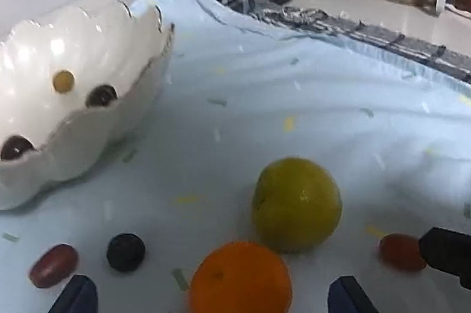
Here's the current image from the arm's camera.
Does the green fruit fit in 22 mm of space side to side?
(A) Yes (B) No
B
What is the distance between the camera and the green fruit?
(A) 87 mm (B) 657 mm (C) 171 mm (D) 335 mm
C
